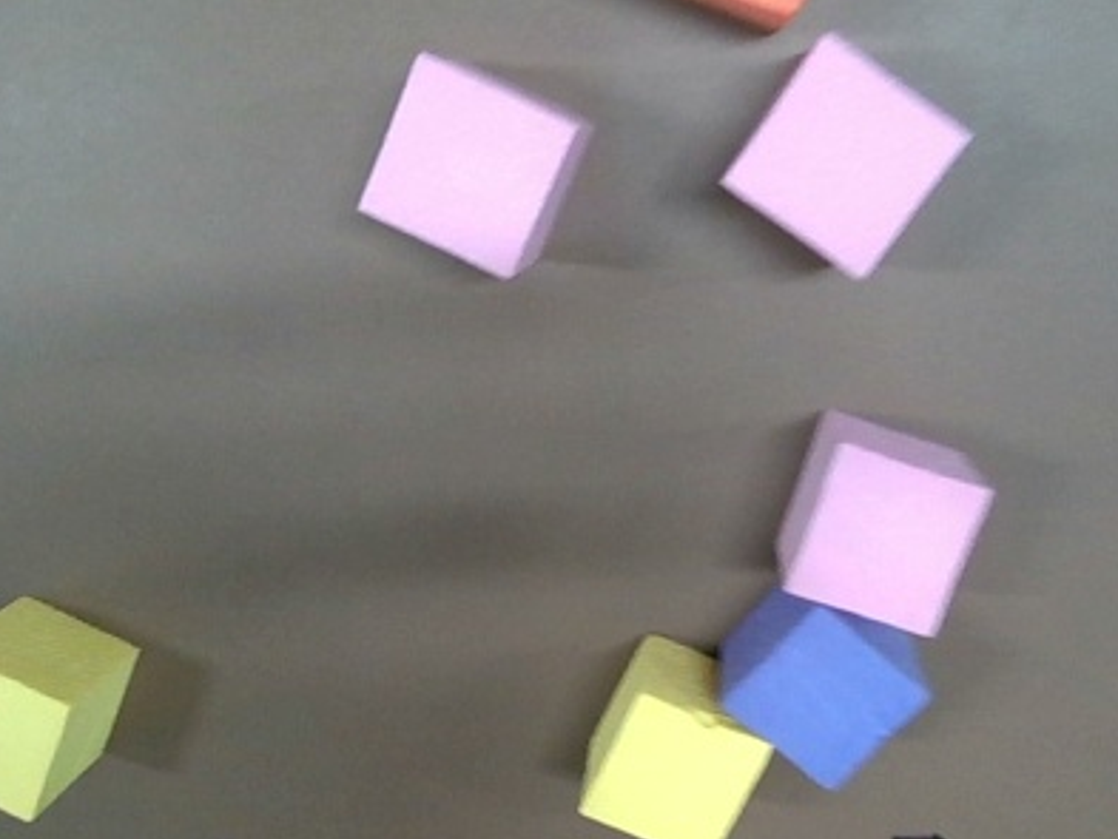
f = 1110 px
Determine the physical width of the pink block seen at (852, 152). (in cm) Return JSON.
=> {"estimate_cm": 5.9}
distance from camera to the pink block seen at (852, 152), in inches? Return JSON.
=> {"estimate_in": 14.6}
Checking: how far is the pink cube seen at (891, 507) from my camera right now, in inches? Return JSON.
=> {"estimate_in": 16.0}
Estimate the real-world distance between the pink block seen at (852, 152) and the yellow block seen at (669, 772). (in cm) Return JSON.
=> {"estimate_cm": 25.0}
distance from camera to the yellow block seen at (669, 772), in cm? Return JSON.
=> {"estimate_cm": 44.6}
